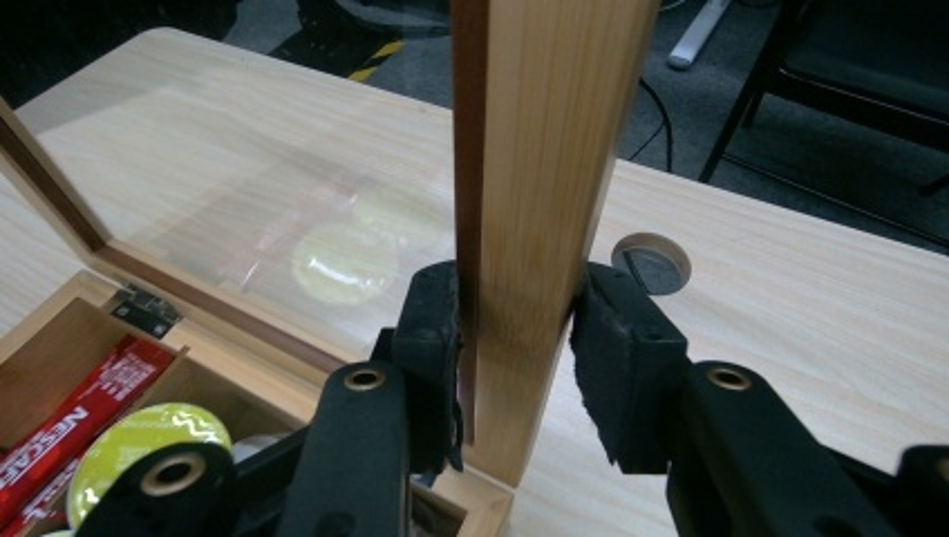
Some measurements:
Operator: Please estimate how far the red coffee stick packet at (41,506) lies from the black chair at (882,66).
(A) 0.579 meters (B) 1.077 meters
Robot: B
